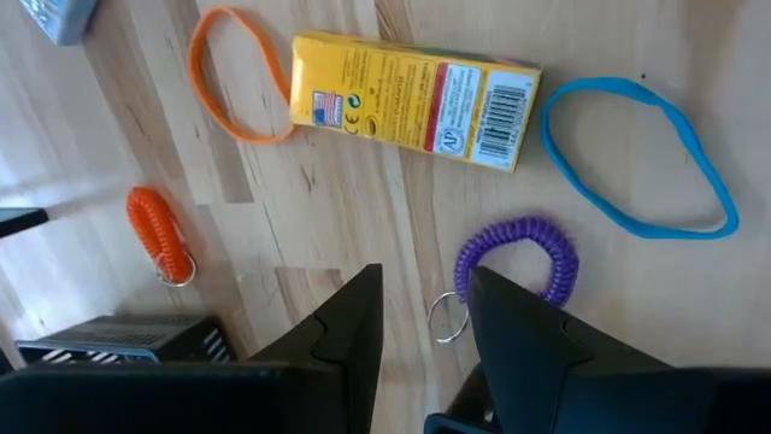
1. If a card slides sideways across the lens and the orange coil is still visible after the yellow packet at x=415, y=103 is hidden, which side did the card come from, left or right?
A: right B: left
A
2. Rotate this picture by 180°. Which side is the orange coil on relative to the yellow packet at x=415, y=103, left or right?
A: left B: right
B
3. If the two were slid sideways, each keeping its distance from the camera, until they overlapped in the picture, which of the yellow packet at x=415, y=103 or the orange coil would be partly hidden?
A: the yellow packet B: the orange coil
B
4. If a function returns true when its first argument is farther from the camera, does `check(the yellow packet at x=415, y=103, the orange coil)` return true?
A: no B: yes
A
